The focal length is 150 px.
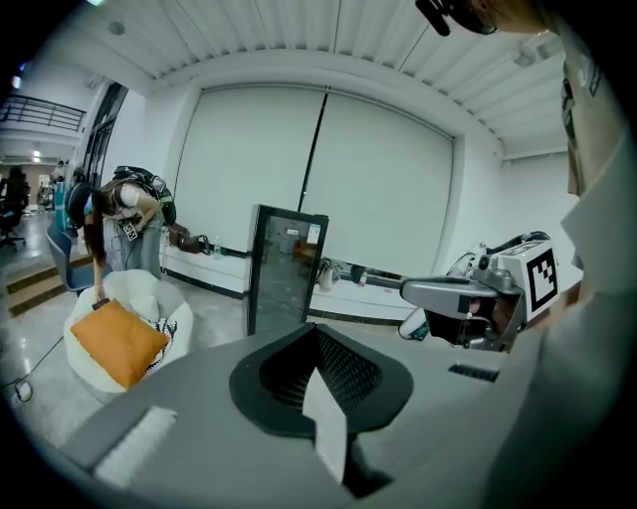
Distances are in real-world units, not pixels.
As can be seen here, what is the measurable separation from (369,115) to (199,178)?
7.070ft

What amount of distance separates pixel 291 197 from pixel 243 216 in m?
0.58

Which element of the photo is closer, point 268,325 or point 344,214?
point 268,325

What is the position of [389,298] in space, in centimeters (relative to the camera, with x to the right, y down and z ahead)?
(85.6, 56.8, 164.9)

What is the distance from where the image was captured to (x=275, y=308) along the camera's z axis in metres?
0.85

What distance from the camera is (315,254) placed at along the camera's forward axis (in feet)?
2.83

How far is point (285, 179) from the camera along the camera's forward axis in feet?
4.89

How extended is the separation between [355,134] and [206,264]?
222.1 centimetres

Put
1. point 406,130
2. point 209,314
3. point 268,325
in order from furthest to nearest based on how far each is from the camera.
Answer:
point 406,130, point 209,314, point 268,325

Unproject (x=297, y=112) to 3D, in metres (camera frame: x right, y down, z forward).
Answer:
(-0.230, -1.549, 1.316)

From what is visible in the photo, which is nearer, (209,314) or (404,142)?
(209,314)

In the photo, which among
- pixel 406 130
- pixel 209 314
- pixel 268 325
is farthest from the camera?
pixel 406 130

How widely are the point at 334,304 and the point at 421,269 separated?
4.003ft

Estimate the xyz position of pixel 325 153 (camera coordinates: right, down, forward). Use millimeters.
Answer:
(88, -1057, 1454)

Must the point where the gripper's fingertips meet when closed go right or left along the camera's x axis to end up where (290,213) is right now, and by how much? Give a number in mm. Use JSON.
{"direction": "left", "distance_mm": 146}

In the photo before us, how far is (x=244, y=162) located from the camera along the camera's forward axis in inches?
56.36

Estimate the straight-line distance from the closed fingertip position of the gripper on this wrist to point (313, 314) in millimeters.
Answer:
1652

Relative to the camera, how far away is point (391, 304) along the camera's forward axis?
5.258 feet

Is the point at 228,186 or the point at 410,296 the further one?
the point at 228,186

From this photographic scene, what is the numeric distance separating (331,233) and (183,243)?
69.62 inches

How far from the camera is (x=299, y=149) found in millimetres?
1421

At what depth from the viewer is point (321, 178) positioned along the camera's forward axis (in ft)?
4.97

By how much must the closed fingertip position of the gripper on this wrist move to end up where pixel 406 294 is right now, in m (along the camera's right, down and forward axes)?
(0.096, -0.002, 0.048)

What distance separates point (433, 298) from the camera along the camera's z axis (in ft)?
0.45

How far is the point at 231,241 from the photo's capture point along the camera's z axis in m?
1.62

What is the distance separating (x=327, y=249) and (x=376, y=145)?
4.310 feet

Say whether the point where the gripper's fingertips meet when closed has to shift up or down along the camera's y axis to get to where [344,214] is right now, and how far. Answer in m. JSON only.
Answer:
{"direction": "up", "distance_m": 0.458}
